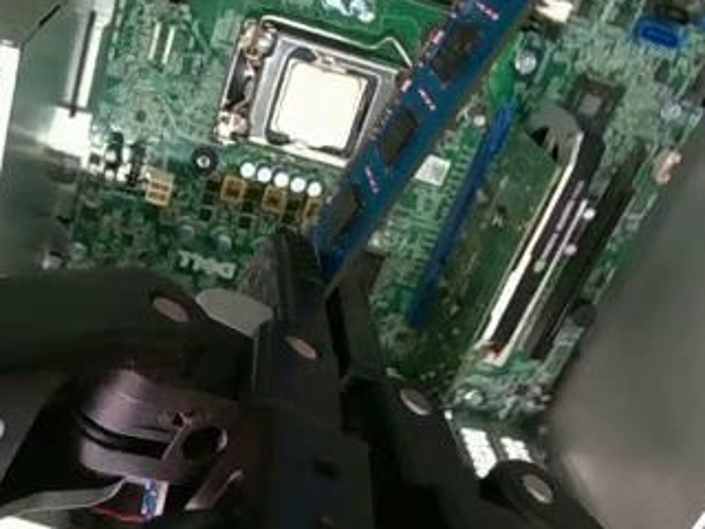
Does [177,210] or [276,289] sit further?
[177,210]

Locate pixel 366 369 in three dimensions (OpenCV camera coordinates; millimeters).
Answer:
(2, 16, 131)

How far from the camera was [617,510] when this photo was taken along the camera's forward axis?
1.198 feet

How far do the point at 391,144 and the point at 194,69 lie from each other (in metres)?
0.211

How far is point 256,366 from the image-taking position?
4.45 inches

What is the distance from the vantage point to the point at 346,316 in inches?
5.67

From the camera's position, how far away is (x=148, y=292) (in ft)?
0.366

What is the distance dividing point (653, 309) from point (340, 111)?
15.5cm

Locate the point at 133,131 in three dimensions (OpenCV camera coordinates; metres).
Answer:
(-0.091, -0.055, 0.361)

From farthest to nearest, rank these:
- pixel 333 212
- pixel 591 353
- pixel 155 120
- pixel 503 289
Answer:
pixel 591 353 > pixel 155 120 > pixel 503 289 > pixel 333 212

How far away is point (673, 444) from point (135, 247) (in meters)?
0.234

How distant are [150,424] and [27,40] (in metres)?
0.142

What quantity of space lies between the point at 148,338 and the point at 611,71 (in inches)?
12.31

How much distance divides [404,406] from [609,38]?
284 millimetres

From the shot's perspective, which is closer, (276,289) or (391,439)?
(391,439)

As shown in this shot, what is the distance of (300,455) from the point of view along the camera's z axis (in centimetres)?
9.1

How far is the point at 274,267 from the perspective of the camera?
14.9cm

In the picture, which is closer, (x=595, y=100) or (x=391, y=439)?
(x=391, y=439)

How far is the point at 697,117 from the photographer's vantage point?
1.274 feet

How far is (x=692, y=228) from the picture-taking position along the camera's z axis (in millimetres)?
375

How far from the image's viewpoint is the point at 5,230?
0.827ft

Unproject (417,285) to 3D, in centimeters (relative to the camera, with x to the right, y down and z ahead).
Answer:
(2.9, 1.0, 40.6)

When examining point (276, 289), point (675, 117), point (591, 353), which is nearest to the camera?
point (276, 289)
